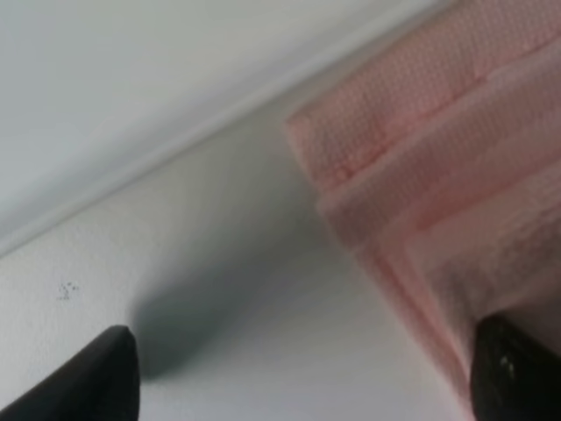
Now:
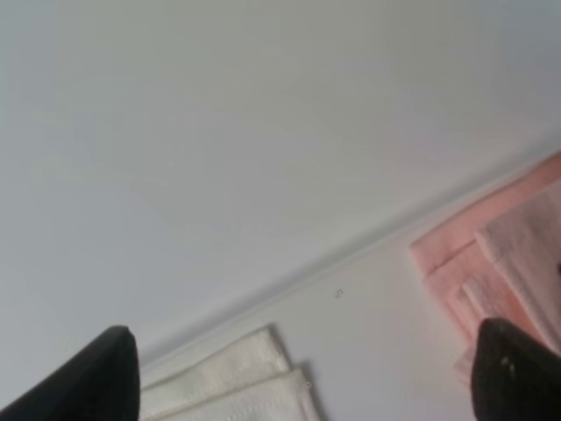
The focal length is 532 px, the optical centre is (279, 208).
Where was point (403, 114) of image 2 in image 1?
out of view
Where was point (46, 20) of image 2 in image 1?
out of view
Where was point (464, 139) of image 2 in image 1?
out of view
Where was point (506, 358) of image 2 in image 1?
on the gripper
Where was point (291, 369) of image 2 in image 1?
out of view
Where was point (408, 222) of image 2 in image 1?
[233, 136]
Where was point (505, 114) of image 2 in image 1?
out of view
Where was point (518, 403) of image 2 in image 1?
on the gripper
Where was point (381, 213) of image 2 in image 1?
[173, 117]
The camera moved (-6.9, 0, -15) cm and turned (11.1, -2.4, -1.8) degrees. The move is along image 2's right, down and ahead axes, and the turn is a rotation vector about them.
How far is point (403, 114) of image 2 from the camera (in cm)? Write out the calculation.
Match in image 1: out of view, so can't triangulate
Depth: about 26.5 cm
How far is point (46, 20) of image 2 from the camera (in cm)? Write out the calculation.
Match in image 1: out of view, so can't triangulate
Depth: about 26.8 cm
